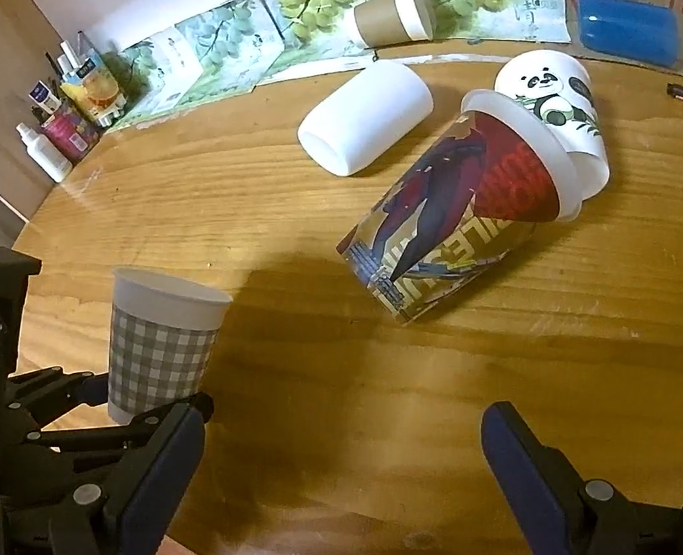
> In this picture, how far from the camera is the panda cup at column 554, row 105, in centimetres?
About 19.8 cm from the camera.
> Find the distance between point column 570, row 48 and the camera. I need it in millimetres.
Approximately 313 mm.
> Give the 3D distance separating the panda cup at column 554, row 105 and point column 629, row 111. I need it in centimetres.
~13.2 cm
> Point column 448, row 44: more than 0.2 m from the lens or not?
yes
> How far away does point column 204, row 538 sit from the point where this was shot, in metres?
Looks like 0.191 m.
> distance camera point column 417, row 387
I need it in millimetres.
203 mm or so.
